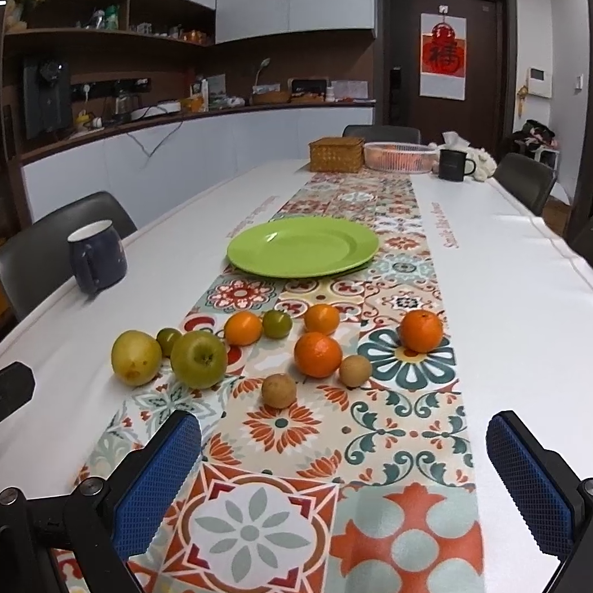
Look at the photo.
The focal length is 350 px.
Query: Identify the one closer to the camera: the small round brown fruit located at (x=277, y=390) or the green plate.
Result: The small round brown fruit
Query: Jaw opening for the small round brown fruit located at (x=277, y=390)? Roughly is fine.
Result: 1 inch
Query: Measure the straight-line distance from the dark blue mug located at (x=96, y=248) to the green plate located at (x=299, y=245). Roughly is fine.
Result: 12 inches
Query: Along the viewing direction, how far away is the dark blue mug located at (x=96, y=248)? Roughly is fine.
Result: 15 inches
